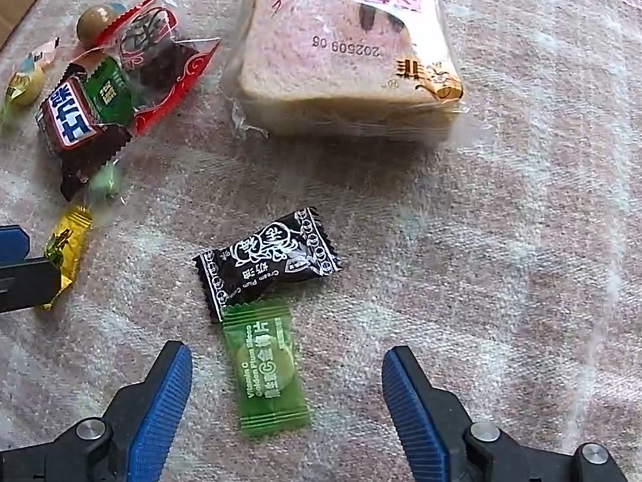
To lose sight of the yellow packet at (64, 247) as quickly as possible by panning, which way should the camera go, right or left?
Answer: right
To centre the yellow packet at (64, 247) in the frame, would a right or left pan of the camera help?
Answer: left
